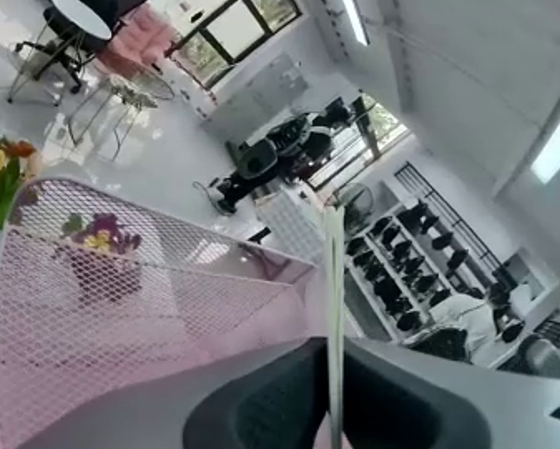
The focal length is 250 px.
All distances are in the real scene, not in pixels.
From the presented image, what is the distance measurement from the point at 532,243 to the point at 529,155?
1457 mm

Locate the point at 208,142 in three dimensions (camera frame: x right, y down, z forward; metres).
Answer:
(-1.129, -1.264, 3.810)

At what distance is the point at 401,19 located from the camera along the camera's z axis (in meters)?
2.118

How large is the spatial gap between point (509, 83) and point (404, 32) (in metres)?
1.455

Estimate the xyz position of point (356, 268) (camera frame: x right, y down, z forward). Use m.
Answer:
(0.920, 0.544, 2.916)

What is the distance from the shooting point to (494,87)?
1.614 m

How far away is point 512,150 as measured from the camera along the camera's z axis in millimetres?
1928

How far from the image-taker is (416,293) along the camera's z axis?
2475mm

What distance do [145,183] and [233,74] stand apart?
10.077 feet

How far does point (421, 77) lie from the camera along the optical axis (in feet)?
8.730

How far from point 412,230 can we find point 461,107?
163.9 centimetres

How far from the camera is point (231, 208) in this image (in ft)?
9.962

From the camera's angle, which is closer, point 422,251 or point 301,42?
point 422,251

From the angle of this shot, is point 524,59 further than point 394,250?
No

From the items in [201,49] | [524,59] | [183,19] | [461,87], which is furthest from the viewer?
[201,49]

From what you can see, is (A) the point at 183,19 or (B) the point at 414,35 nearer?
(B) the point at 414,35

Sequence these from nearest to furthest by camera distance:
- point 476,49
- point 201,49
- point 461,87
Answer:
1. point 476,49
2. point 461,87
3. point 201,49

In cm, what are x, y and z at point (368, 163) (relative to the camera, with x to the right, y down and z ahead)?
(232.7, -165.2, 630.0)

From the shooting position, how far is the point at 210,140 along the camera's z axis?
390.0cm

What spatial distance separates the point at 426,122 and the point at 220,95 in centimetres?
348.8

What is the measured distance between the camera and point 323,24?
3.814 metres

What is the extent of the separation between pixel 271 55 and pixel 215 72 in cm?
109.8

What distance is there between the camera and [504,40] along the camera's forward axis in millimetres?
1163
